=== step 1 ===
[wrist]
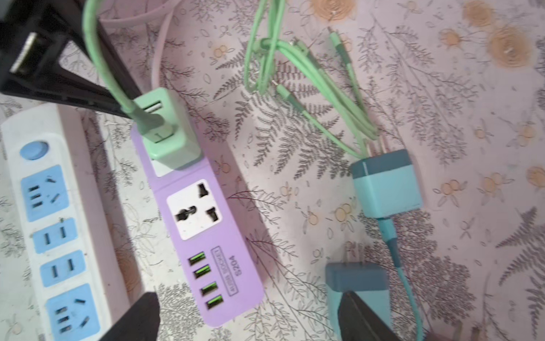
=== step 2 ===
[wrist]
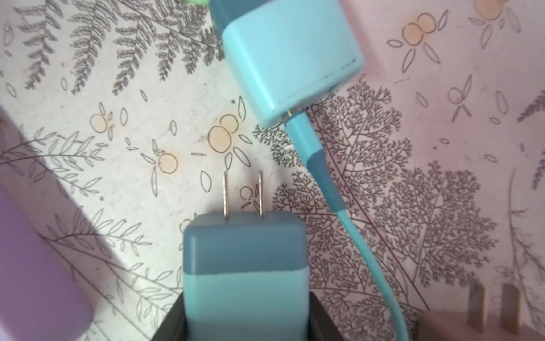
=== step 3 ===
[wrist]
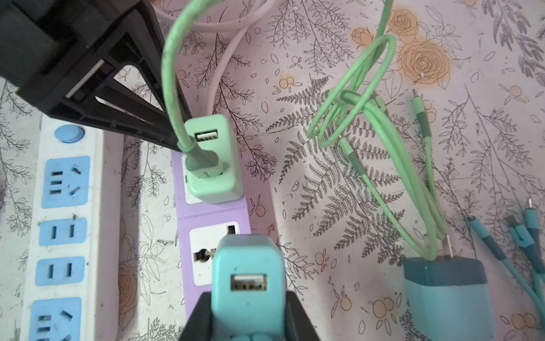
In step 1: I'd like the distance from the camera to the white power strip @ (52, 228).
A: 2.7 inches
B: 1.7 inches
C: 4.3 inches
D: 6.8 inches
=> D
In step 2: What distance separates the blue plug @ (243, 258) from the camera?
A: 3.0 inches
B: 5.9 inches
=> A
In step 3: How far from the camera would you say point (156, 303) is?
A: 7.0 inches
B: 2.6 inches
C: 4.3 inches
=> A
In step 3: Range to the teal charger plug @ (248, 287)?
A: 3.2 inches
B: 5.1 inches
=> A
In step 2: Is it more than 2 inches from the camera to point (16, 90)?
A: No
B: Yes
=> B
